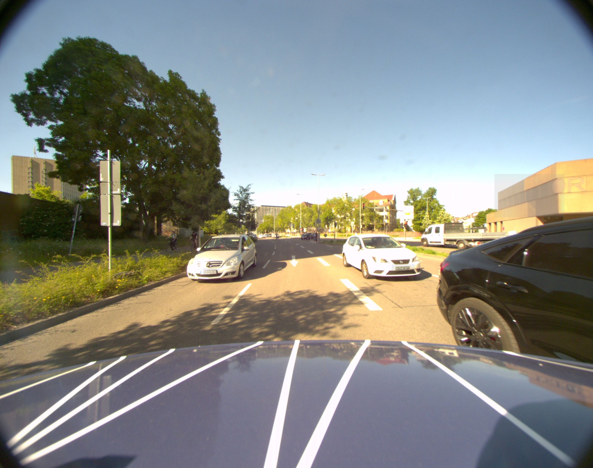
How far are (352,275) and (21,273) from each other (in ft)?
42.7

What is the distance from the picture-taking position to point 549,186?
20.1m

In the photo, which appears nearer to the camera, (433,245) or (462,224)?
(462,224)

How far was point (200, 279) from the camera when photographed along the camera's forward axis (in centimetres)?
649

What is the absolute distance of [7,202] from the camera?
1768 centimetres

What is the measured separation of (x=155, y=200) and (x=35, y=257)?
32.8 feet

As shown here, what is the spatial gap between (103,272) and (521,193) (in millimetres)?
39245

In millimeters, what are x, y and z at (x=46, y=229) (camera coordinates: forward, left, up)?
(19637, 23650, 656)

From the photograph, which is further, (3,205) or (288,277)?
(3,205)

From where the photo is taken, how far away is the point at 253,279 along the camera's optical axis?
789 cm

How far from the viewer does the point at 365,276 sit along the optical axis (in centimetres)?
663

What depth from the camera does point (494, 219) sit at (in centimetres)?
3435

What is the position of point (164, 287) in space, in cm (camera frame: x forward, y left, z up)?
(702, 449, -173)

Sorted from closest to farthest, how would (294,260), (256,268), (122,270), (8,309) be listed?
(8,309), (122,270), (256,268), (294,260)

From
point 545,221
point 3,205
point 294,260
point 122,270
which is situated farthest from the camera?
point 545,221

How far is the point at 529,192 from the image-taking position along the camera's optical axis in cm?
2365

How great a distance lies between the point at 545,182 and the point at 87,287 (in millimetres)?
34135

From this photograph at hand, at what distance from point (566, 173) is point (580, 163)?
3.57ft

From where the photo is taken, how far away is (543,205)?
2090 centimetres

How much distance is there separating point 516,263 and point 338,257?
11.9m

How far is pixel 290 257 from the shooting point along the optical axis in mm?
14589

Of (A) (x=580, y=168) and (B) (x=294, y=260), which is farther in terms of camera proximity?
(A) (x=580, y=168)

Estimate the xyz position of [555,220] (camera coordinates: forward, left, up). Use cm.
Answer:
(2165, -2677, 165)
